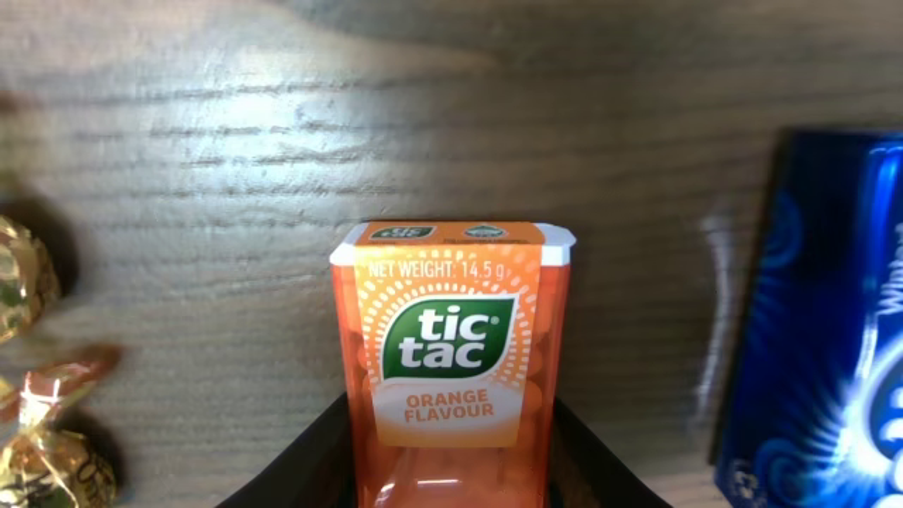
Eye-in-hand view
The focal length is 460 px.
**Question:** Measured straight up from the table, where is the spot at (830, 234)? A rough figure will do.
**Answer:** 0.02 m.

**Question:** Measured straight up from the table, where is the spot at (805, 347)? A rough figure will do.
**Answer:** 0.02 m.

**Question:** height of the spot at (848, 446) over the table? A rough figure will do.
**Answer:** 0.03 m.

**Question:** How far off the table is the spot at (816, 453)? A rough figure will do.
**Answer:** 0.03 m.

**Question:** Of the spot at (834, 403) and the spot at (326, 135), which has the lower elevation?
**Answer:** The spot at (326, 135).

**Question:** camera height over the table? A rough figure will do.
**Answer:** 0.09 m.

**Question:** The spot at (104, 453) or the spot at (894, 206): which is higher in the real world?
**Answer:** The spot at (894, 206).

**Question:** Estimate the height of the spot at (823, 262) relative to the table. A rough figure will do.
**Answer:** 0.02 m.

